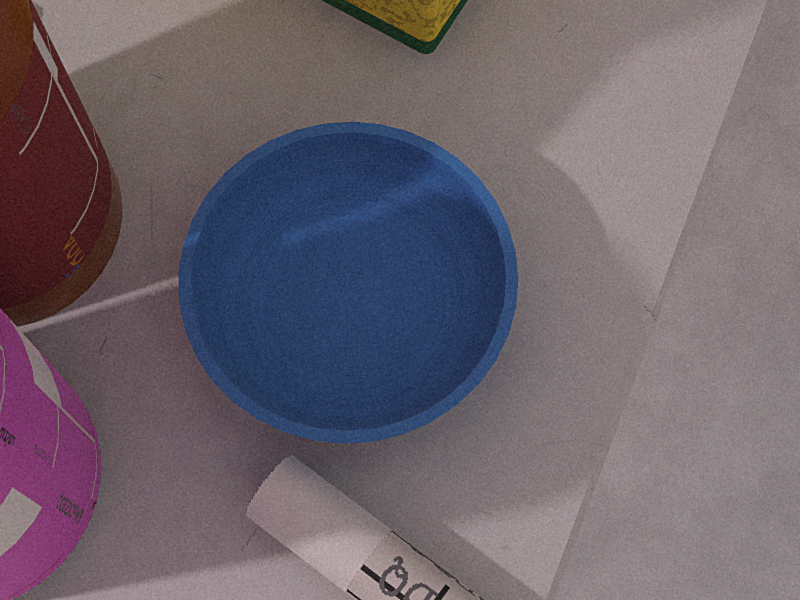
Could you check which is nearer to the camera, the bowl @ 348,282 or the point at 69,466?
the point at 69,466
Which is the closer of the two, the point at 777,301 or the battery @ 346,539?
the battery @ 346,539
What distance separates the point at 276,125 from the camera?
around 368 mm
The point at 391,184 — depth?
around 351 mm
